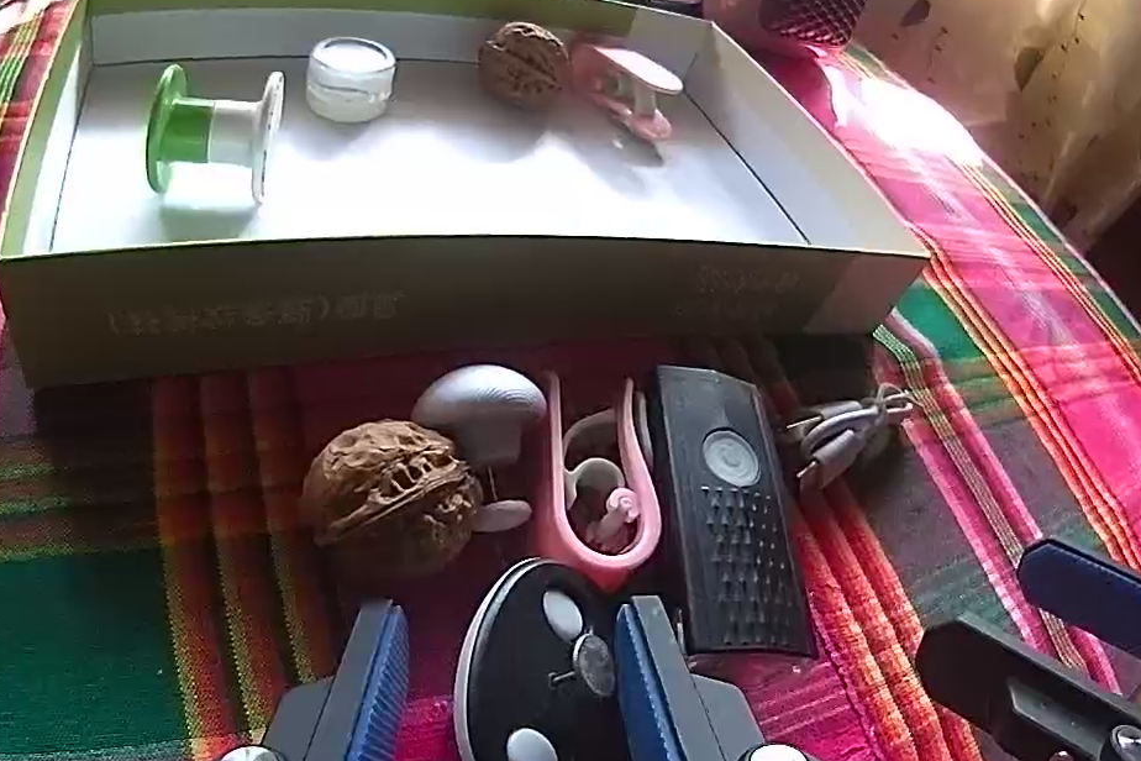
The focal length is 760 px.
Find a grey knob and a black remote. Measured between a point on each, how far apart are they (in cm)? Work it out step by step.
Grey knob: at (479, 403), depth ≈ 13.8 cm
Black remote: at (726, 514), depth ≈ 13.6 cm
Difference in the image plane ≈ 5.0 cm
Depth difference = 13.8 − 13.6 = 0.2 cm
Total distance = √(difference in the image plane² + depth difference²) = √(5.0² + 0.2²) = 5.0 cm
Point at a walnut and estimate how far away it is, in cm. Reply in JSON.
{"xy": [393, 498], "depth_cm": 11.9}
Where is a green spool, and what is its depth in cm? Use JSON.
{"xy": [214, 143], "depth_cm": 16.5}
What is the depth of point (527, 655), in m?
0.111
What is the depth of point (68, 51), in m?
0.168
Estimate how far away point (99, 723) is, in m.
0.105
